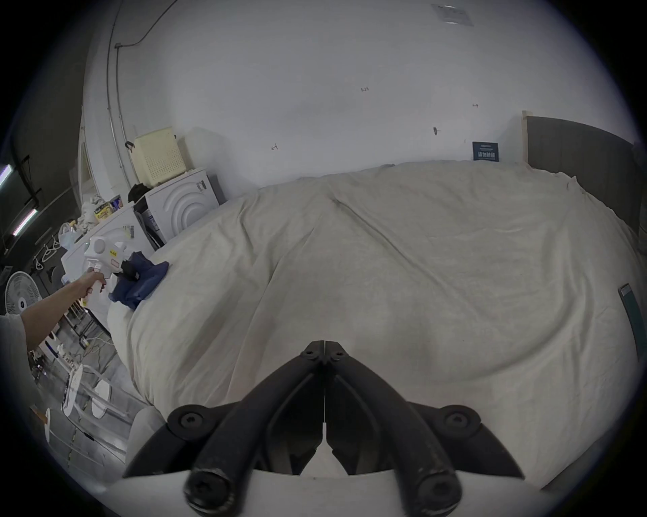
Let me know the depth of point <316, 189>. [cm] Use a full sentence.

Point <316, 189> lies at roughly 73.8 cm from the camera.

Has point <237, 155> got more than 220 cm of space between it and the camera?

no

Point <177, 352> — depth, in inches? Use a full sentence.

The range from the camera to point <177, 352> is 8.9 in.

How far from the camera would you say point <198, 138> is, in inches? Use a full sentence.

The distance from the camera to point <198, 138> is 46.2 in.

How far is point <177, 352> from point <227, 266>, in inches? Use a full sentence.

The straight-line distance between point <177, 352> and point <227, 266> is 8.7 in.

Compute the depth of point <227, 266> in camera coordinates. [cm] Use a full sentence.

Looking through the camera, point <227, 266> is about 39.8 cm away.

